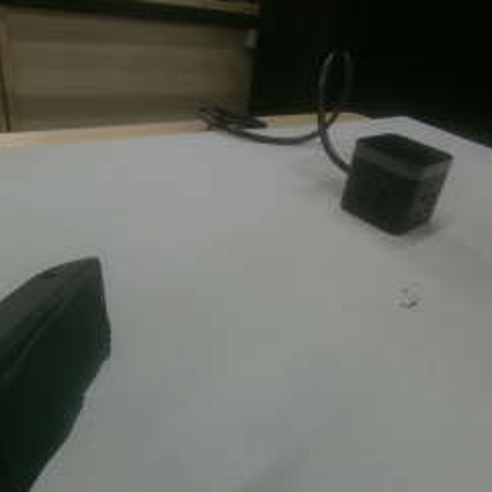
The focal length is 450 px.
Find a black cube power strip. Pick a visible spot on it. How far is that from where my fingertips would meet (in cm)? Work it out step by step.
Where the fingertips would meet: pixel (306, 275), depth ≈ 11.4 cm
Black cube power strip: pixel (394, 187), depth ≈ 32.2 cm
Ahead = object depth − fingertip depth = 32.2 − 11.4 = 20.8 cm
Right of the fingertips ≈ 8.1 cm
Down from the fingertips ≈ -5.0 cm
Straight-line distance = √(ahead² + right² + down²) = √(20.8² + 8.1² + (-5.0)²) = 22.9 cm
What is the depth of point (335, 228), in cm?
33.1
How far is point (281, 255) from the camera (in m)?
0.286
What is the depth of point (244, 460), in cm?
16.0
